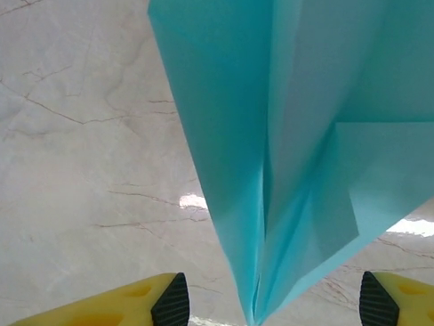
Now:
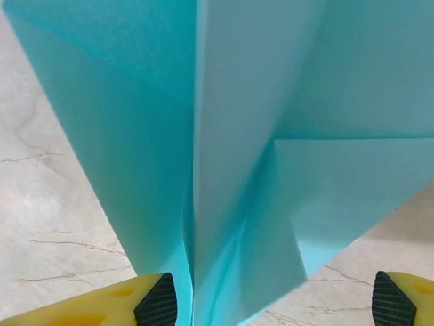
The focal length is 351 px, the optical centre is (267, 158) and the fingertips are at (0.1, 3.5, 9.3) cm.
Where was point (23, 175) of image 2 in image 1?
[107, 134]
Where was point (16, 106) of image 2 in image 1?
[107, 74]
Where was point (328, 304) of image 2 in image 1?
[360, 263]
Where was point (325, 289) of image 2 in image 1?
[360, 249]
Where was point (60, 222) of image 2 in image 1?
[132, 175]
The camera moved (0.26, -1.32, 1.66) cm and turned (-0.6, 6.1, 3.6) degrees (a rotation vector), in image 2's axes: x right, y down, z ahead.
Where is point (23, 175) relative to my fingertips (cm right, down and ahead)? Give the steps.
Same point in image 1: (107, 134)
Lens distortion: small
Corrected for the turn = (107, 134) rotated by (0.6, -6.1, -3.6) degrees = (58, 141)
Shift in x = 58 - 23 = 35 px
Pixels from centre = 58 - 267 = -209 px
Depth = (focal length × move right - pixels from centre × move ahead) / shift = (351 × 0.26 - (-209) × 1.66) / 35 = (91.26 - (-346.94)) / 35 = 438.2 / 35 = 12.5 cm
Right of the camera = (x - centre x) × depth / focal length = (23 - 267) × 12.5 / 351 = -8.7 cm
Down from the camera = (y - centre y) × depth / focal length = (175 - 158) × 12.5 / 351 = 0.6 cm
Offset = (right, down, depth) - fingertips = (-8.7, 0.6, 12.5) - (0.1, 3.5, 9.3) = (-8.8, -2.9, 3.2) cm
Between the fingers? no
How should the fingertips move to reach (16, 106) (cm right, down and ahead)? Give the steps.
Same point in image 1: (107, 74)
Lens distortion: small
Corrected for the turn = (107, 74) rotated by (0.6, -6.1, -3.6) degrees = (53, 77)
Shift in x = 53 - 16 = 37 px
Pixels from centre = 53 - 267 = -214 px
Depth = (focal length × move right - pixels from centre × move ahead) / shift = (351 × 0.26 - (-214) × 1.66) / 37 = (91.26 - (-355.24)) / 37 = 446.5 / 37 = 12.1 cm
Right of the camera = (x - centre x) × depth / focal length = (16 - 267) × 12.1 / 351 = -8.7 cm
Down from the camera = (y - centre y) × depth / focal length = (106 - 158) × 12.1 / 351 = -1.8 cm
Offset = (right, down, depth) - fingertips = (-8.7, -1.8, 12.1) - (0.1, 3.5, 9.3) = (-8.8, -5.3, 2.8) cm
Between the fingers? no
